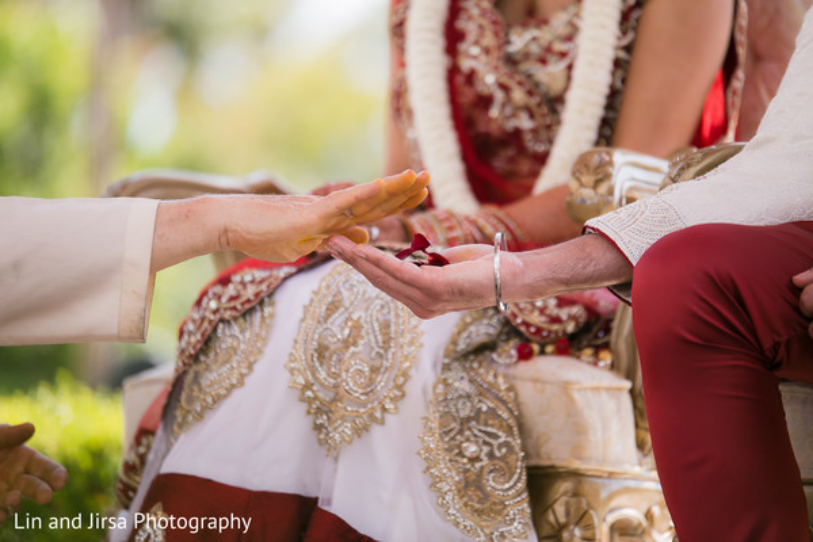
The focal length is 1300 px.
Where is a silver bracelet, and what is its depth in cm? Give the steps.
Location: (497, 282)
Edge pixels: (499, 232), (502, 312)
Size in pixels = sqrt((502 - 499)**2 + (312 - 232)**2) = 80 px
Physical size ~ 7.2 cm
Distance = focal length * physical size / size in pixels = 1300 * 7.2 / 80 = 117.0 cm
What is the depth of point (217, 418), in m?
1.343
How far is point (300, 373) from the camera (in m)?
1.328
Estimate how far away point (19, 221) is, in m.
1.109
